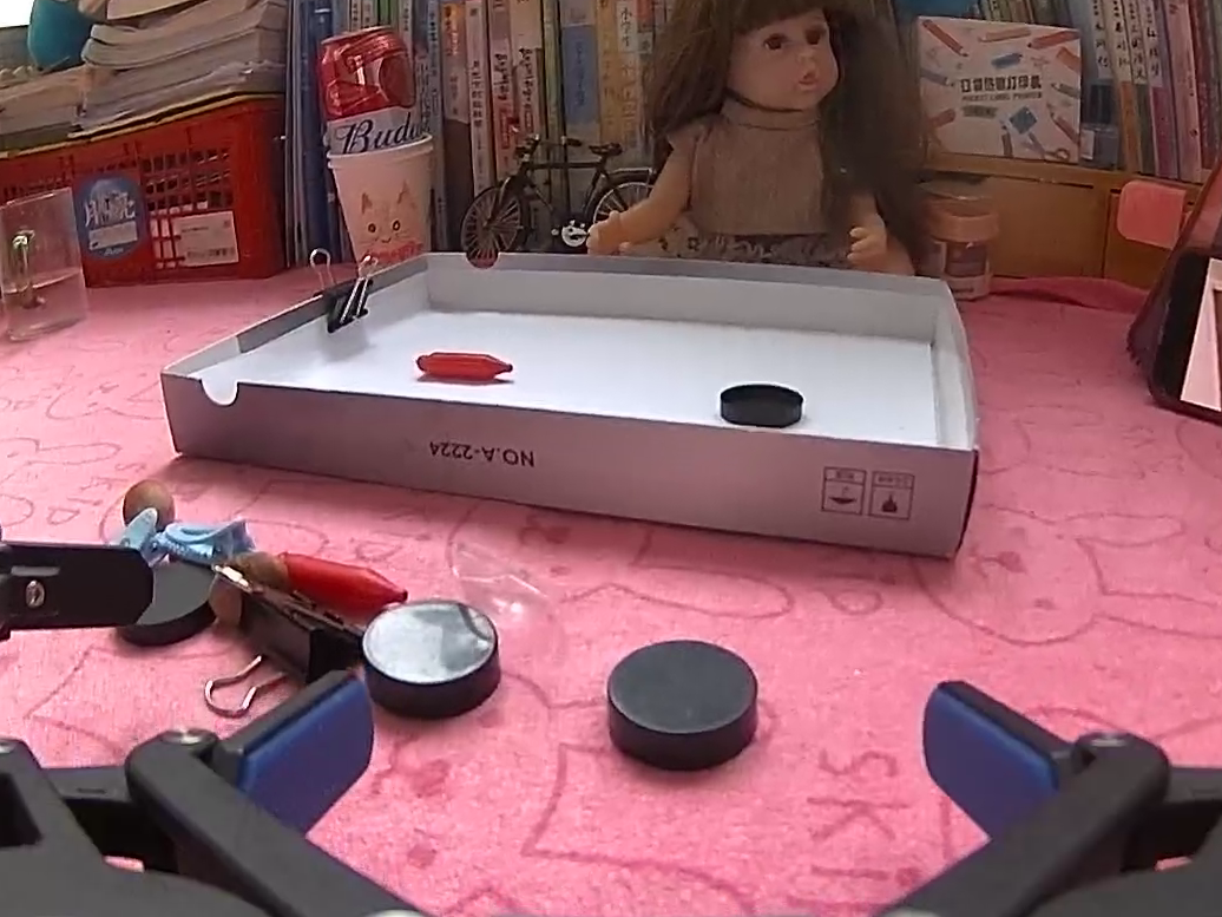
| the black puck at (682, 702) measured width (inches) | 1.3 |
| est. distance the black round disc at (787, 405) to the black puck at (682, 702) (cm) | 18.7 |
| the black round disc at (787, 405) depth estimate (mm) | 349 |
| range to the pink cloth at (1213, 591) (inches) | 9.1 |
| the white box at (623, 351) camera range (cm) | 43.4 |
